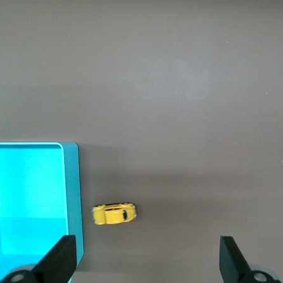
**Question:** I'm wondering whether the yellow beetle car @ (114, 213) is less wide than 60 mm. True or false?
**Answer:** True

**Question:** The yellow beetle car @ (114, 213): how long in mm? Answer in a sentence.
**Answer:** I'd say 101 mm.

